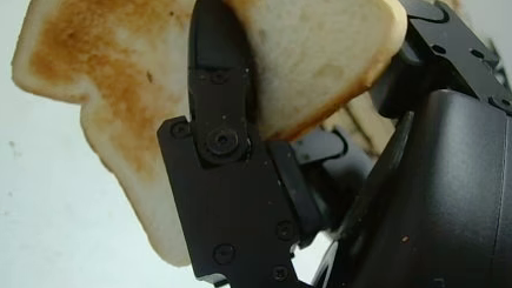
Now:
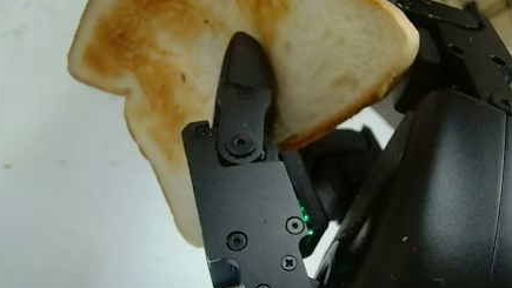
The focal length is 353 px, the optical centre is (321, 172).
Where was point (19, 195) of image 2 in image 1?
out of view
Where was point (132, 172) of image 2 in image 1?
[14, 225]
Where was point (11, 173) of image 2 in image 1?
out of view
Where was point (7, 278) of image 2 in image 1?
out of view
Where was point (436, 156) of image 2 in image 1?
on the gripper
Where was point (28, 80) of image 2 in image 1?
out of view
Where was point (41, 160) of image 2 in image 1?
out of view
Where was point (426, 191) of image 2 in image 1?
on the gripper
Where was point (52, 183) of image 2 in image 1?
out of view
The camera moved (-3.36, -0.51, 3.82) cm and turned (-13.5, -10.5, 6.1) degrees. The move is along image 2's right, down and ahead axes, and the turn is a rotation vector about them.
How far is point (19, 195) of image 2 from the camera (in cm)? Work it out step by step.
Same point in image 1: out of view, so can't triangulate
Depth by eye ≈ 19.6 cm
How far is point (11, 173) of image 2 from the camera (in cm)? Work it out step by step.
Same point in image 1: out of view, so can't triangulate
Depth by eye ≈ 19.7 cm
